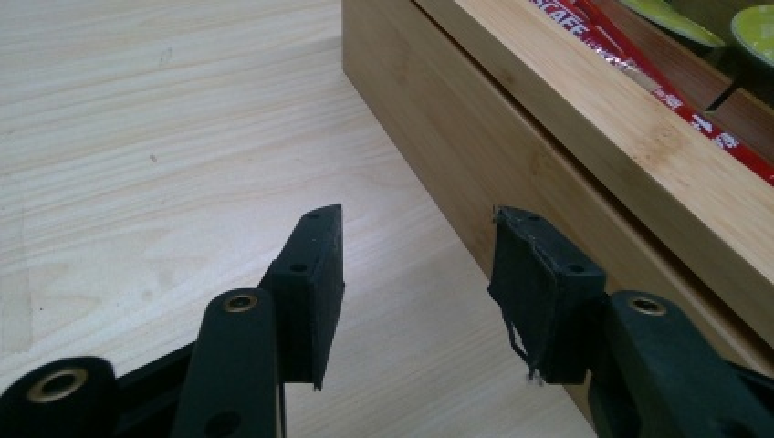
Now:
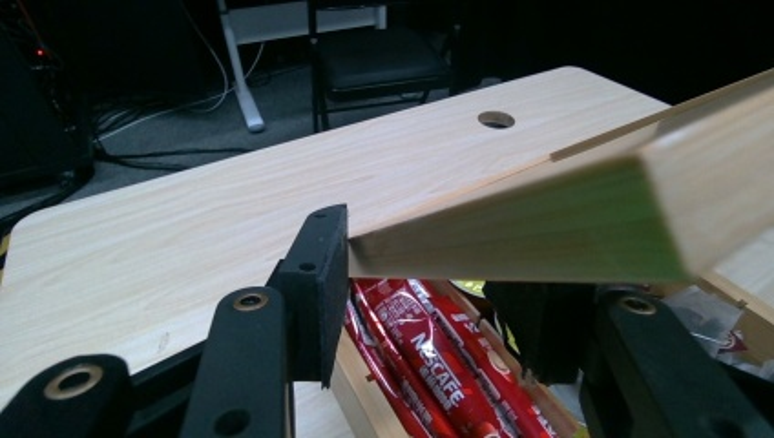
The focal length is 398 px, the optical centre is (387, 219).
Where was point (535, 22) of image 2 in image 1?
out of view
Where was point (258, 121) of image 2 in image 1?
out of view
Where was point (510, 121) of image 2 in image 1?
out of view
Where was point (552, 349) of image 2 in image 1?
on the gripper
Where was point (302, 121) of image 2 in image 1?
out of view
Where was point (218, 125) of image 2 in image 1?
out of view
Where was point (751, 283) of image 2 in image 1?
out of view
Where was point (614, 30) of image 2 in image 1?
out of view
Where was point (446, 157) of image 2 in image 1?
out of view
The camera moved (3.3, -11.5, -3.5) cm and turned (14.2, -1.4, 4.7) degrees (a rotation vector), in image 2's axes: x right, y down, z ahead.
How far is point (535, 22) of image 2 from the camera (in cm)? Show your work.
Match in image 1: out of view, so can't triangulate
Depth ≈ 150.4 cm
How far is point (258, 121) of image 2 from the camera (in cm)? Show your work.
Match in image 1: out of view, so can't triangulate
Depth ≈ 174.1 cm
